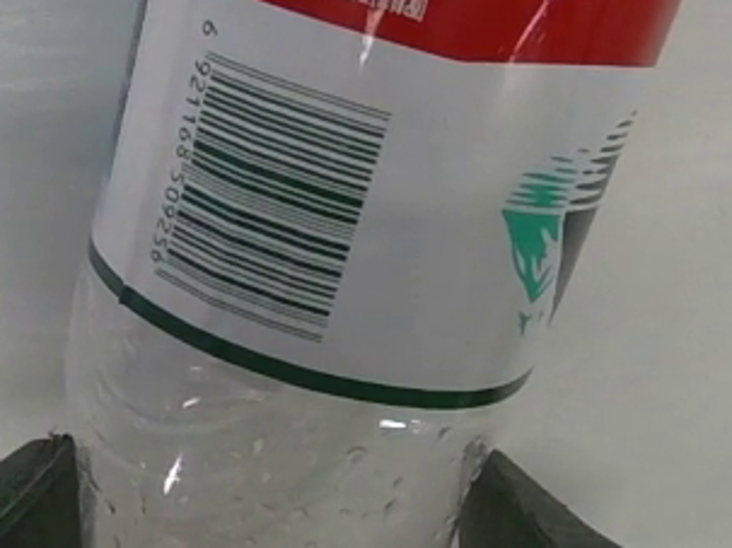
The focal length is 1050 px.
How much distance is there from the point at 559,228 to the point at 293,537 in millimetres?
50

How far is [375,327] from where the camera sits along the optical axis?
12.0 centimetres

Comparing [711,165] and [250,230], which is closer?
[250,230]

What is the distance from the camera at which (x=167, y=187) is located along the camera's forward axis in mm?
119

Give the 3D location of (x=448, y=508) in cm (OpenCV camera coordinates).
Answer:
(1.1, 3.1, 13.9)

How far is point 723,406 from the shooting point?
0.206 meters

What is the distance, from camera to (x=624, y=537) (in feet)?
0.698

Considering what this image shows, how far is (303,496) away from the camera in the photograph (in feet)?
0.422

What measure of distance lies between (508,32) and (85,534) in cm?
8.3

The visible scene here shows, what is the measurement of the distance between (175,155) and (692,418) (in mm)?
129

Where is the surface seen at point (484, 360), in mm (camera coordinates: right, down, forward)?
(14, 11, 127)

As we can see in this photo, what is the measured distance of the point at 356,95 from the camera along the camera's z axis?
111mm

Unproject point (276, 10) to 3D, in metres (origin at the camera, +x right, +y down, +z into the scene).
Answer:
(-0.009, -0.027, 0.110)

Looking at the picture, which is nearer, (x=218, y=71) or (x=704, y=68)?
(x=218, y=71)

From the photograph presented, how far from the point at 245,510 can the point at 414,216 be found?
0.044 m

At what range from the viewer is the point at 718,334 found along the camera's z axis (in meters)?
0.200

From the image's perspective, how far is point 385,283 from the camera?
118mm

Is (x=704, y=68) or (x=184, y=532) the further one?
(x=704, y=68)

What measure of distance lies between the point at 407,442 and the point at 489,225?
0.029m

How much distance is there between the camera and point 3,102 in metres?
0.158
